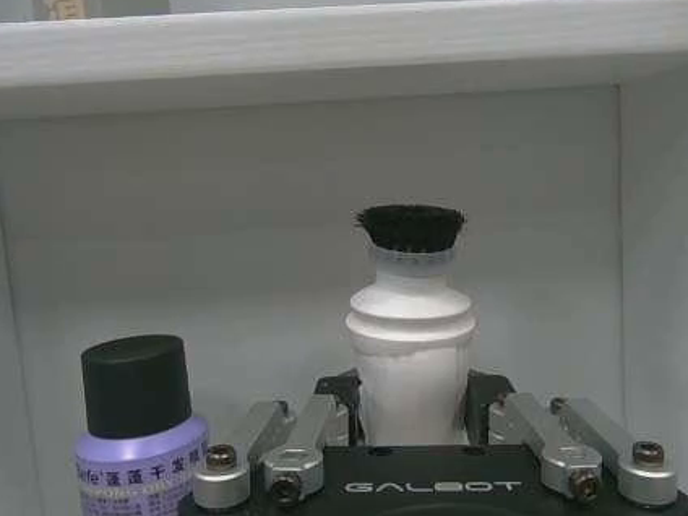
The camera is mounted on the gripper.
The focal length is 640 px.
Query: Hey, which is nearer the camera, the spot at pixel x=156, y=140 or the white bottle at x=409, y=365?
Result: white bottle at x=409, y=365
Query: Depth estimate for the spot at pixel x=421, y=339, please. Answer in cm.
Result: 19.6
Query: How far would I have to move to get from the white bottle at x=409, y=365 to the spot at pixel x=331, y=99 in a straight line (cm)?
Result: 11.6
Query: I need the actual distance from the purple spray can at x=141, y=481 to the spot at pixel x=23, y=77, not the on-screen one. Answer in cm.
Result: 12.7
Query: What is the depth separation between the purple spray can at x=141, y=481 and the spot at pixel x=554, y=395, the farther of the two (cm)?
Result: 7.6
Query: Give the depth of the spot at pixel x=515, y=67 relative to the camera. Answer in cm.
Result: 18.8
